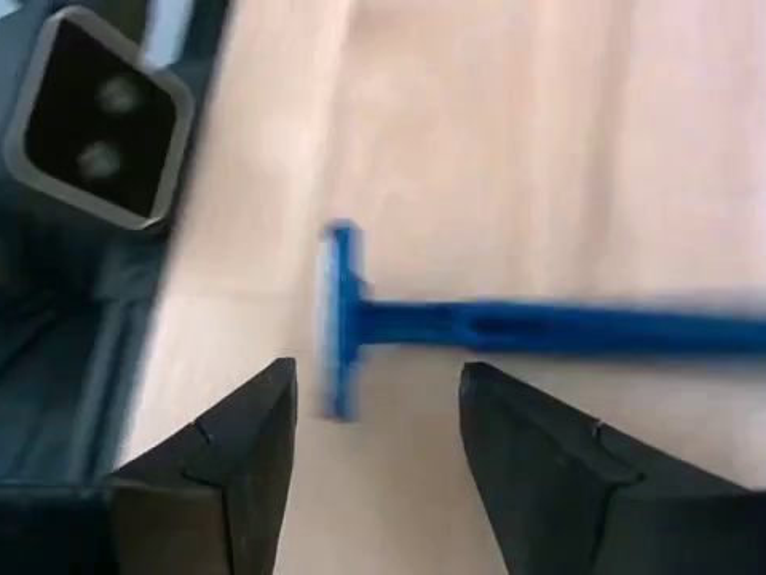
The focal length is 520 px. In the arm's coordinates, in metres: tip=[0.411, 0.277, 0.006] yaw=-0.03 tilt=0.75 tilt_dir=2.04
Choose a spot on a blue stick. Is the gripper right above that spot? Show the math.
Blue stick: pixel (481, 326)
Spot straight below the gripper: (385, 379)
Gap right in the image ≈ 0.022 m
Gap up in the image ≈ 0.010 m
Image right, in the arm's axes = (cos(yaw), sin(yaw)) = (cos(-0.03), sin(-0.03)) = (1.000, -0.030)
Image up, in the arm's axes = (-sin(yaw), cos(yaw)) = (0.030, 1.000)
Move = gap right · image right + gap up · image up = 0.022 · (1.000, -0.030) + 0.010 · (0.030, 1.000) = (0.022, 0.009) m
New position = tip + move = (0.411, 0.277) + (0.022, 0.009) = (0.433, 0.286) m
Distance to move = √(0.022² + 0.009²) = 0.024 m
Lined up (within 0.02 m)? 0.024 ≥ 0.02, so no
